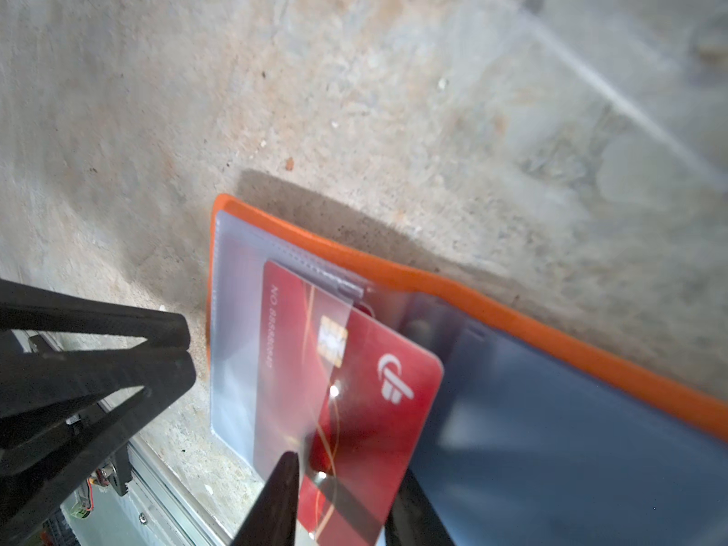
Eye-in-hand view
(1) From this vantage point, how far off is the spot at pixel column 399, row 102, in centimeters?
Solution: roughly 7.6 cm
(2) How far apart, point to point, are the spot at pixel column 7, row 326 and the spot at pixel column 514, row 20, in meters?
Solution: roughly 0.161 m
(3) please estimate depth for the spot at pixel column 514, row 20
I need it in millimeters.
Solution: roughly 63 mm
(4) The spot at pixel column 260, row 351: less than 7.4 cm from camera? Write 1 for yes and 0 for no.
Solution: 0
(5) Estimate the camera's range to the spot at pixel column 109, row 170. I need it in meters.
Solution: roughly 0.152 m
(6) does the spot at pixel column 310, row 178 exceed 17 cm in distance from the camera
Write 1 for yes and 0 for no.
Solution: 0
